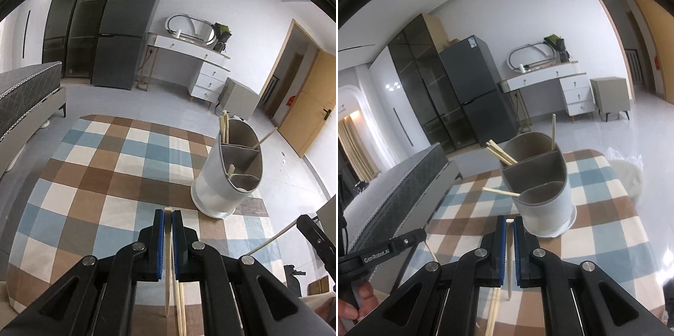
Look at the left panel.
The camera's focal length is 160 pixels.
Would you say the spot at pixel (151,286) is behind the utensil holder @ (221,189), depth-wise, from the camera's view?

No.

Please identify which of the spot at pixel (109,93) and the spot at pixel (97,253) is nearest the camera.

The spot at pixel (97,253).

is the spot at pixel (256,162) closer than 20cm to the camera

No.

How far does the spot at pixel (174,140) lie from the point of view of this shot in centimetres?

Approximately 48cm.

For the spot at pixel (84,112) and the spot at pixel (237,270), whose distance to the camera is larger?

The spot at pixel (84,112).

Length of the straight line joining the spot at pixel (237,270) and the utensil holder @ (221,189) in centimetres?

Approximately 21cm.

